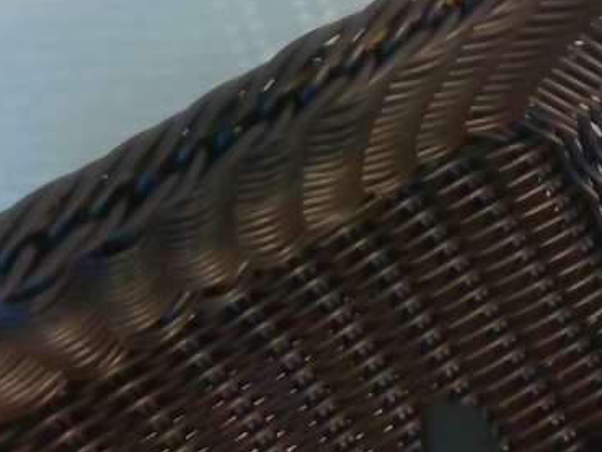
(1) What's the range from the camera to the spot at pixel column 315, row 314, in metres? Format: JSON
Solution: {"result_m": 0.197}
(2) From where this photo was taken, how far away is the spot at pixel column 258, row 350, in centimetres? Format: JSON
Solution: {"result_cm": 19.4}
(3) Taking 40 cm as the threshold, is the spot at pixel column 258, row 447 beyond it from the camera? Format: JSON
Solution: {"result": false}
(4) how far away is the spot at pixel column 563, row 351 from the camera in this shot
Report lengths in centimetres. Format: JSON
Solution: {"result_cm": 20.5}
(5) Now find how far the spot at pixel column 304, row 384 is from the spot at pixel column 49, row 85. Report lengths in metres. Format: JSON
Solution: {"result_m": 0.090}
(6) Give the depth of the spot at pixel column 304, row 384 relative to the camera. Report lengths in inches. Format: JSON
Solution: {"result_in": 7.7}
